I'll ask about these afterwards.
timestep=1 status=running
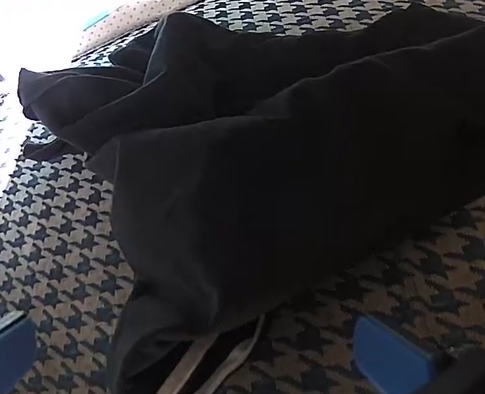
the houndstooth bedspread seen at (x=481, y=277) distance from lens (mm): 217
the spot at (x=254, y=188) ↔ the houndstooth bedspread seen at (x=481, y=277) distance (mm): 119
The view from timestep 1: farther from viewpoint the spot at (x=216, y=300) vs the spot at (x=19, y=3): spot at (x=19, y=3)
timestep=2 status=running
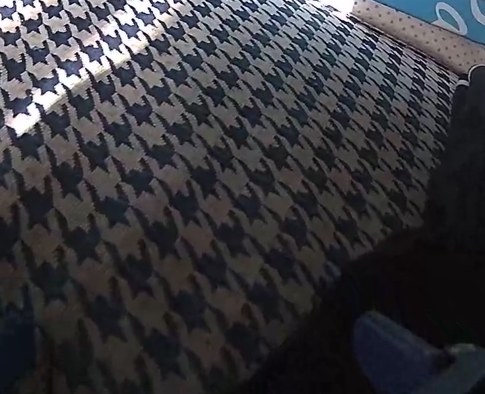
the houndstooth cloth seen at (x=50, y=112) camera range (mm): 219
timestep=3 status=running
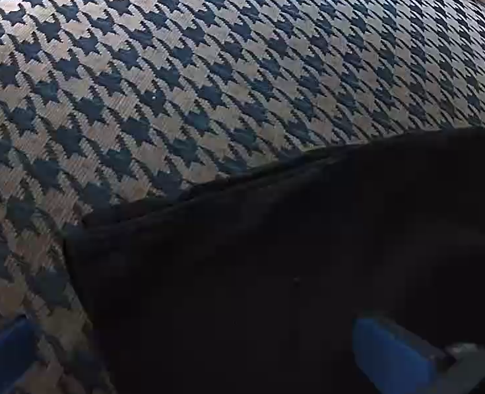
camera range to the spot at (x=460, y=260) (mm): 210
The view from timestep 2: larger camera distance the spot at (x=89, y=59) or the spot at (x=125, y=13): spot at (x=125, y=13)
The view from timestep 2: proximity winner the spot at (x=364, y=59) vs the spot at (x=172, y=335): spot at (x=172, y=335)
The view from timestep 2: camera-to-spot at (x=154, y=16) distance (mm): 319
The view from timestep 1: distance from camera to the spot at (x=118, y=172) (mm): 268
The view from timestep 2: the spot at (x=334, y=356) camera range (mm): 178
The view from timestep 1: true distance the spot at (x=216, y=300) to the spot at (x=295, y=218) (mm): 52
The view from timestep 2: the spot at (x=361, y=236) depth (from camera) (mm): 241
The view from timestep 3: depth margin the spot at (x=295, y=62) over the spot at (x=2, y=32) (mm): 61
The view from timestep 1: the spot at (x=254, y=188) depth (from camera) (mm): 221
